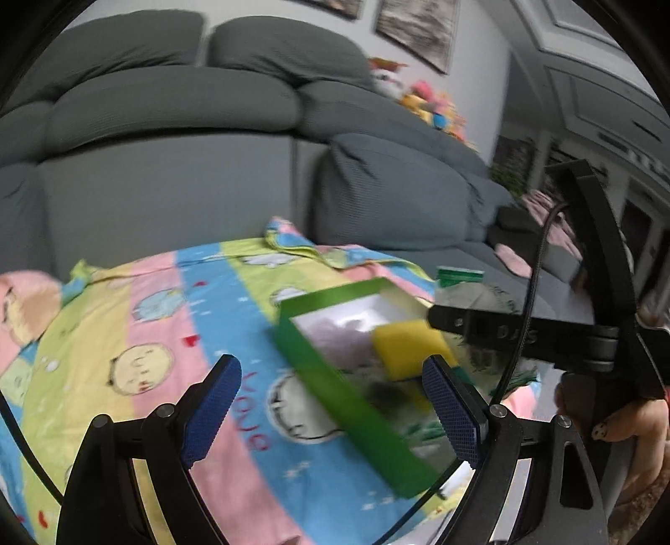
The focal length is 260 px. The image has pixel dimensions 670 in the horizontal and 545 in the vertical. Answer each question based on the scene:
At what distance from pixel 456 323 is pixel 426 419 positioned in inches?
6.45

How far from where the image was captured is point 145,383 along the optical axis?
251 millimetres

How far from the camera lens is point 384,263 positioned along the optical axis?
0.623 meters

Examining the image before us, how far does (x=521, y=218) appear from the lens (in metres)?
1.146

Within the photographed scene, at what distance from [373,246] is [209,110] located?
0.581 metres

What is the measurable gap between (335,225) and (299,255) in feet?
0.450

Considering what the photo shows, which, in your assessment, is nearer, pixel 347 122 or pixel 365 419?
pixel 365 419

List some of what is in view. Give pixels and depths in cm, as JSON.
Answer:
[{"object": "striped cartoon blanket", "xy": [176, 336], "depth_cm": 33.5}, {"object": "yellow block", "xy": [408, 348], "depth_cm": 23.3}, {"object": "green box", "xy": [335, 377], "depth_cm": 23.7}]

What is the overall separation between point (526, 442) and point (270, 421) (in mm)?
258

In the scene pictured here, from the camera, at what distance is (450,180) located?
0.861 metres

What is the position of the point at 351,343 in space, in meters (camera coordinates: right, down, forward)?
(0.021, 0.064, 0.286)

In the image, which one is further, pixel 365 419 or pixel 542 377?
pixel 542 377

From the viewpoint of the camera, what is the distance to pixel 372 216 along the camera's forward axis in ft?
2.198

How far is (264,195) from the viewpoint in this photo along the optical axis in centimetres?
67.0

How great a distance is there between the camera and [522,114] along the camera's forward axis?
273.3cm

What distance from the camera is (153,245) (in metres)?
0.528

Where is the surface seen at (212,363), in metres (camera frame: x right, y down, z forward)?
(-0.159, 0.101, 0.306)

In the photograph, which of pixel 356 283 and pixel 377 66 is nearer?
pixel 356 283
